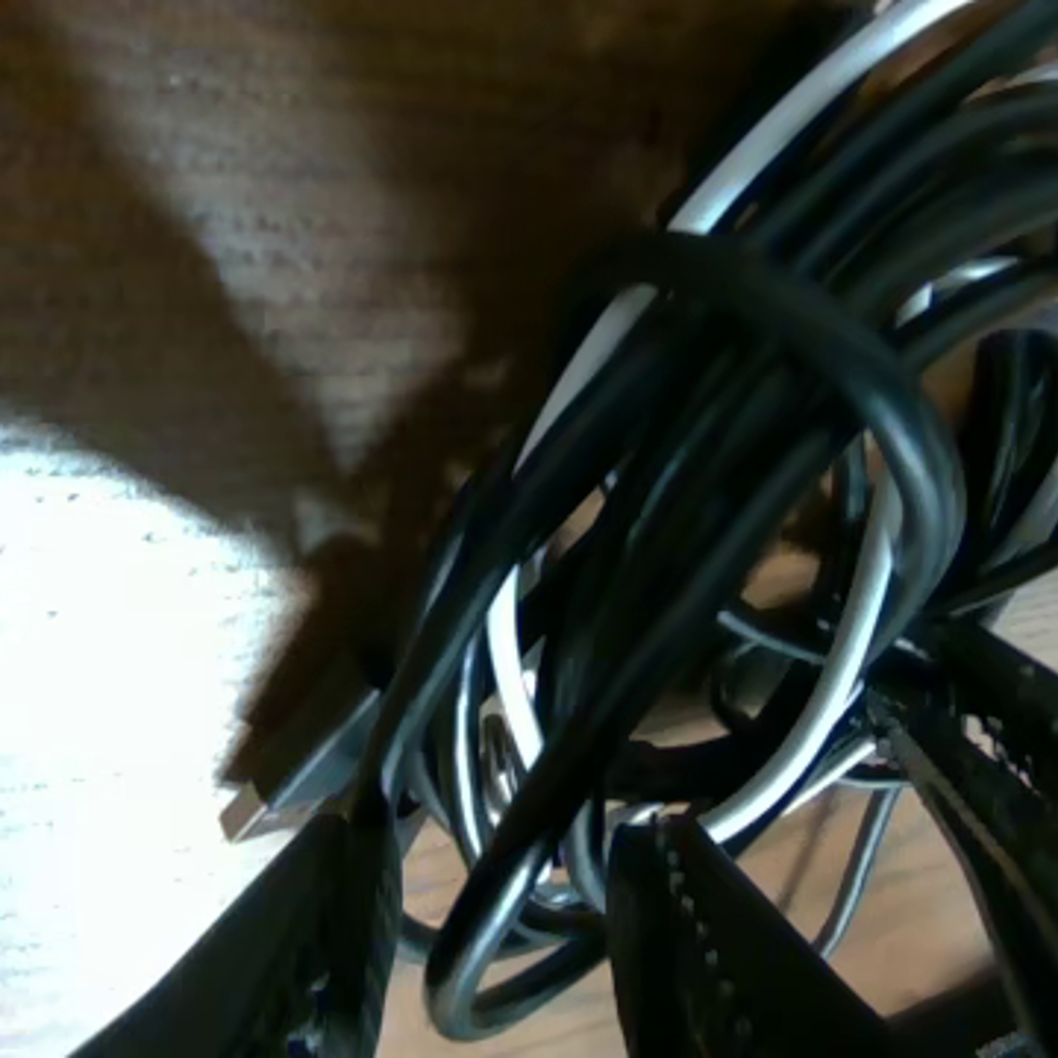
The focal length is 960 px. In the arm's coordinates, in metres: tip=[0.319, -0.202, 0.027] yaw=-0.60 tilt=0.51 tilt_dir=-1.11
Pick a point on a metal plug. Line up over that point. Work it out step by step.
Metal plug: pixel (295, 771)
Where the gripper would land: (485, 845)
Offset right in the image ≈ -0.014 m
Offset up in the image ≈ -0.019 m (measured in the arm's xy plane; from this camera angle, the point appears above the landing spot)
Image right, in the arm's axes = (cos(yaw), sin(yaw)) = (cos(-0.60), sin(-0.60)) = (0.825, -0.565)
Image up, in the arm's axes = (-sin(yaw), cos(yaw)) = (0.565, 0.825)
Move = offset right · image right + offset up · image up = -0.014 · (0.825, -0.565) + (-0.019) · (0.565, 0.825) = (-0.022, -0.008) m
New position = tip + move = (0.319, -0.202) + (-0.022, -0.008) = (0.297, -0.210) m
Distance to move = √((-0.022)² + (-0.008)²) = 0.023 m
Lined up before the move (within 0.02 m)? 0.023 ≥ 0.02, so no
